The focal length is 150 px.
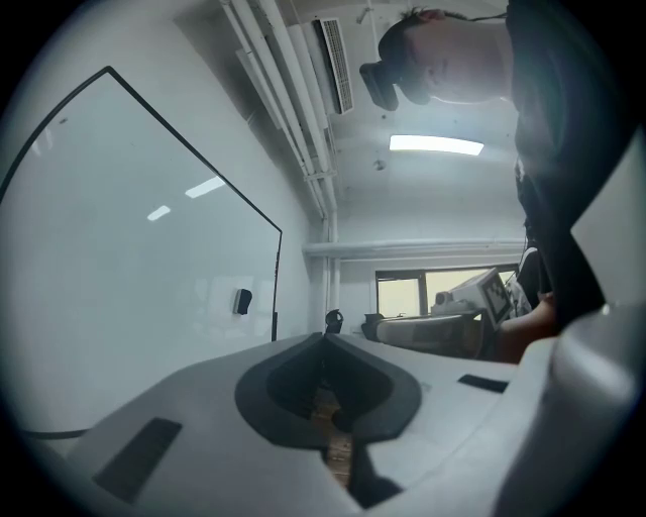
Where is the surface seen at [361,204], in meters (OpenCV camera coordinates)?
(0.737, -1.030, 2.784)

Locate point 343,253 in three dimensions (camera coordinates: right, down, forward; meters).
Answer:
(0.317, -0.062, 2.367)

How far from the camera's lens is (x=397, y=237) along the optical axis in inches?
97.68

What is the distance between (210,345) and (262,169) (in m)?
1.526

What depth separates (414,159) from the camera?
2.001 m

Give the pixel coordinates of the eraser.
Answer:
(242, 301)

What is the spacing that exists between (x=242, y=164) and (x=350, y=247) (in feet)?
5.568

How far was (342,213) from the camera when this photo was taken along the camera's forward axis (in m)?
2.767

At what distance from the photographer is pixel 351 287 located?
8.288 feet

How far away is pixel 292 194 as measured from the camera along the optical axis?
6.677ft

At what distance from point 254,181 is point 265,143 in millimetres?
551

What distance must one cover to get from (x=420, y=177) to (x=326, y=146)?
6.163 feet

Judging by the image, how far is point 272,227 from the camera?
98.9 cm

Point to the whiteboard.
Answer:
[131, 241]

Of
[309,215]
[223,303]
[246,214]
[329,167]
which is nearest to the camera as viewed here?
[223,303]

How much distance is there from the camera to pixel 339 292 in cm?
251.9

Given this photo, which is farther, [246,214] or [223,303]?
[246,214]

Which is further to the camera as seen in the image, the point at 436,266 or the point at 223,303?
the point at 436,266

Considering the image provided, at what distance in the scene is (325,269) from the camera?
8.318ft
